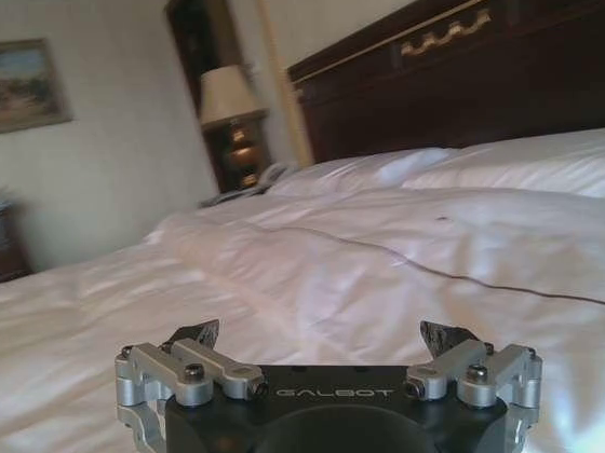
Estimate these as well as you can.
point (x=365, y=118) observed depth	1.91 m
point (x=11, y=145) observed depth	3.09 m
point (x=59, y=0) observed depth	3.20 m
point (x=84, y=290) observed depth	1.14 m
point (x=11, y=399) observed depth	0.61 m
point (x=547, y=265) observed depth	0.47 m
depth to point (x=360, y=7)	1.77 m
